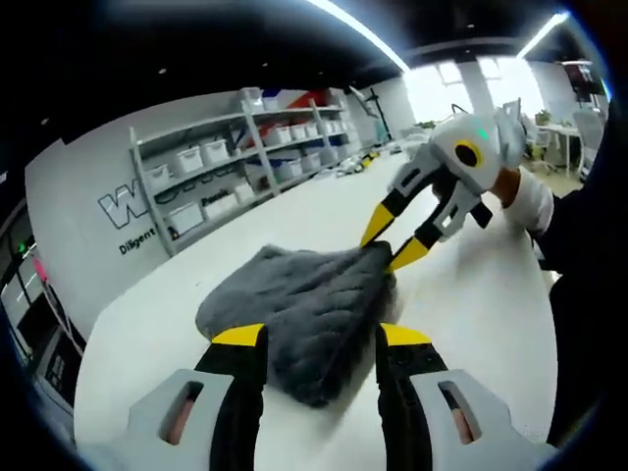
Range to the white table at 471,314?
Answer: Approx. 142 mm.
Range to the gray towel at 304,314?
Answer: Approx. 154 mm.
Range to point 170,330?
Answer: Approx. 274 mm.
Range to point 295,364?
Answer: Approx. 123 mm.
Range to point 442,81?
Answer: Approx. 3665 mm.
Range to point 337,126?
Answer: Approx. 3977 mm.
